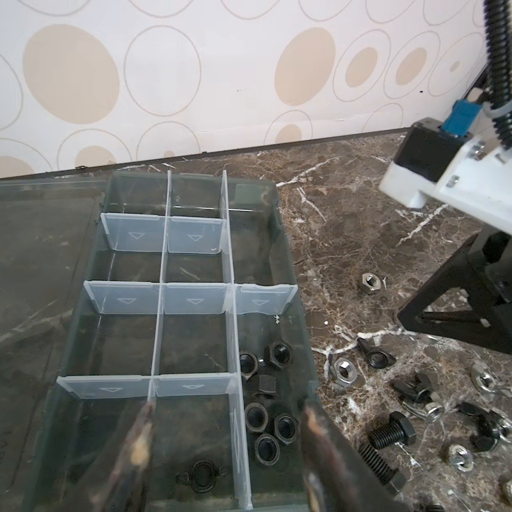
Would a small move of the gripper to the camera's right take it farther from the black screw at (x=399, y=431)?
A. yes
B. no
=> B. no
To move the black screw at (x=399, y=431) away from the middle of the image, do I slide it left or right?
A. right
B. left
=> A. right
Reading the picture like a line of English text, which of the silver nut at (x=458, y=455) or the black nut at (x=279, y=350) would you reach last?
A. the silver nut
B. the black nut
=> A. the silver nut
Nudging the black nut at (x=279, y=350) sideways with fingers on its right side in the camera's view: toward the gripper or away from the gripper?
A. away from the gripper
B. toward the gripper
=> B. toward the gripper
Which way should the camera turn, right or left, for the silver nut at (x=458, y=455) to still be visible after whatever is at the centre of the current view has left the frame?
A. left
B. right
=> B. right
